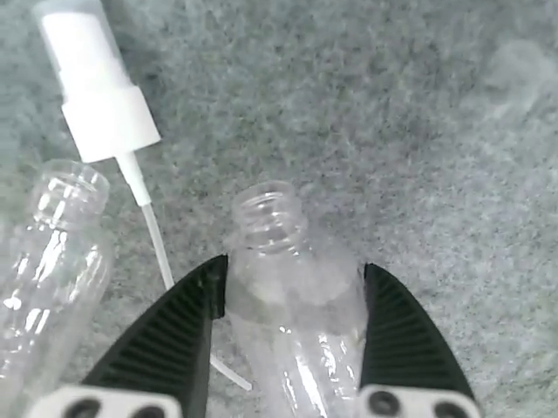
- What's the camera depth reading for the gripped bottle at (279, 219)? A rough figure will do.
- 5 inches.
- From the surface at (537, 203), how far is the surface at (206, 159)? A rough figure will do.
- 5 inches.
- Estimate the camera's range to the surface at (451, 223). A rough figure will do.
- 6 inches.
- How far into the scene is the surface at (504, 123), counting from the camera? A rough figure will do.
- 5 inches.
